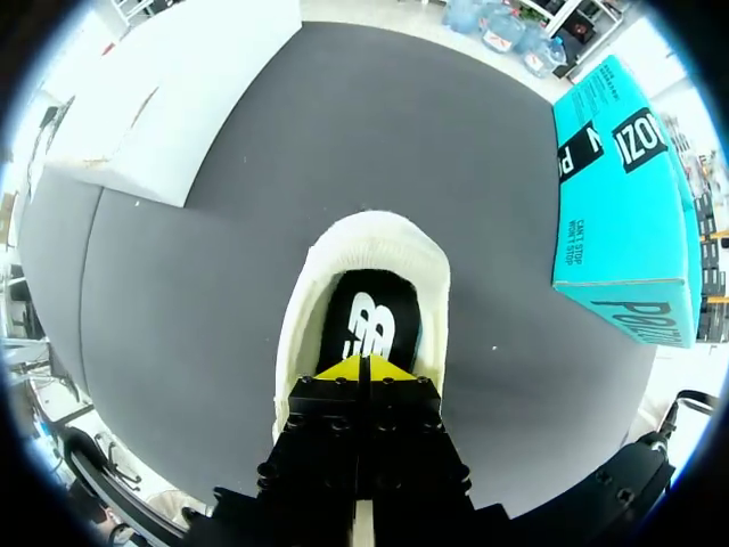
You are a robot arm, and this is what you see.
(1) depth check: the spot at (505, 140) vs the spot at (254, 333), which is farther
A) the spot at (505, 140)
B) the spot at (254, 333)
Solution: A
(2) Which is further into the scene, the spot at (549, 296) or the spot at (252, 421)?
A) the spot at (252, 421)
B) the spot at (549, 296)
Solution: B
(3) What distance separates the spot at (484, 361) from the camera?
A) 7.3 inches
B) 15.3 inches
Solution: A
